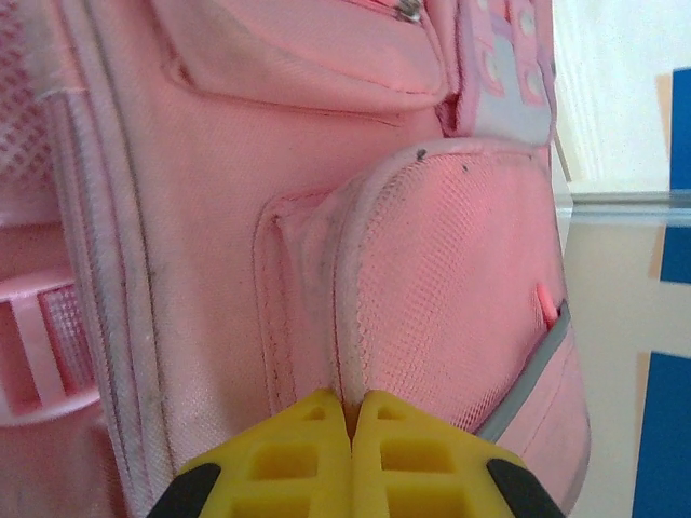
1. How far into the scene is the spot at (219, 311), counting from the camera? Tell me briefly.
From where the picture was taken, the spot at (219, 311) is about 0.108 meters away.
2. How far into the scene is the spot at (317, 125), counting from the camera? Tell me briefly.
From where the picture was taken, the spot at (317, 125) is about 0.136 meters away.
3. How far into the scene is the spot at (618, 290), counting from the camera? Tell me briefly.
From where the picture was taken, the spot at (618, 290) is about 0.677 meters away.
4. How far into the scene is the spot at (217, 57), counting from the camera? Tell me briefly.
From where the picture was taken, the spot at (217, 57) is about 0.100 meters away.
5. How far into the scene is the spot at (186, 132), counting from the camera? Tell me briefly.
From where the picture was taken, the spot at (186, 132) is about 0.101 meters away.
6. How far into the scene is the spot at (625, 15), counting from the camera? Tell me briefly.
From where the picture was taken, the spot at (625, 15) is about 0.438 meters away.
